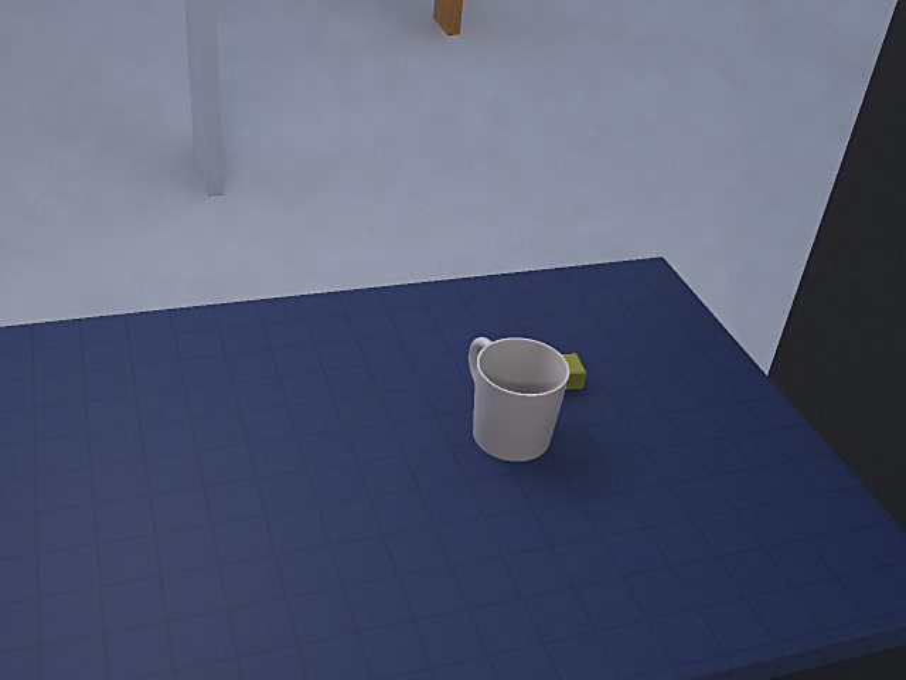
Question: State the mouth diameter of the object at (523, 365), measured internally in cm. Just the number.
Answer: 8

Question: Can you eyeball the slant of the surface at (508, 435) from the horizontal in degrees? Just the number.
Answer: 86

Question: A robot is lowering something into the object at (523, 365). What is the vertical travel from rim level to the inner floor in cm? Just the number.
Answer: 8

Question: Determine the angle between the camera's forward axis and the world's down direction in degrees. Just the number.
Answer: 54

